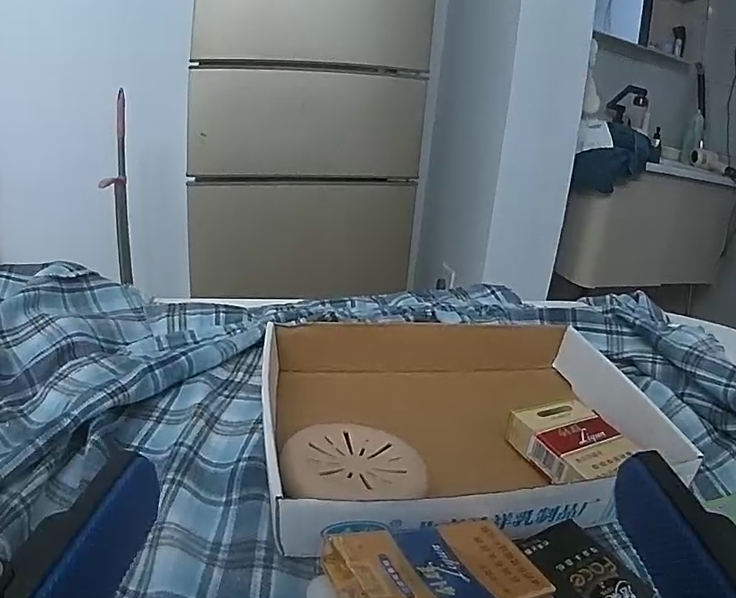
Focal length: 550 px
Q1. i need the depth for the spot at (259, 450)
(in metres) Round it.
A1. 0.3

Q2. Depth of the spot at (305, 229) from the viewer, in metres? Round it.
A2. 1.2

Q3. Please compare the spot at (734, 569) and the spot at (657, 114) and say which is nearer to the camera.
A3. spot at (734, 569)

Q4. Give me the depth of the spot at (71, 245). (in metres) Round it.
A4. 1.5

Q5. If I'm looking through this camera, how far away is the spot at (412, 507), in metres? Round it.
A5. 0.2

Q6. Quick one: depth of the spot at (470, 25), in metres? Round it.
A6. 1.5

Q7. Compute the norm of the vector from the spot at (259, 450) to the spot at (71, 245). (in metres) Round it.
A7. 1.5

